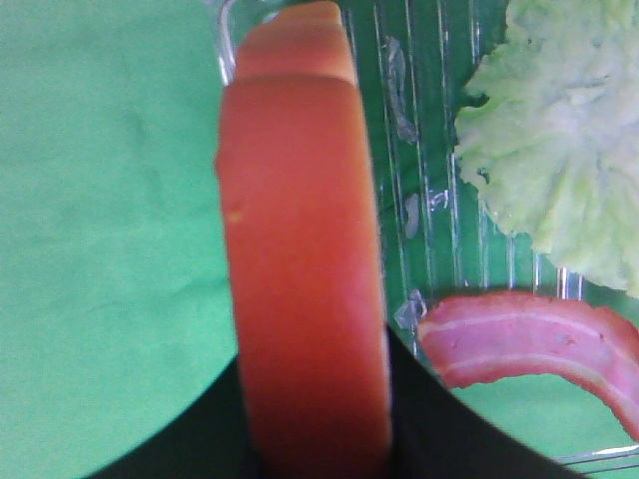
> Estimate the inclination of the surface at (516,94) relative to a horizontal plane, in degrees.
1°
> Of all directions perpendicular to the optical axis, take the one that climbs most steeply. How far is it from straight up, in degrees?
65°
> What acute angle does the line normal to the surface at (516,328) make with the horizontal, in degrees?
86°
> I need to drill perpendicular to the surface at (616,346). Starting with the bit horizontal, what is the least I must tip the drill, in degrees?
19°
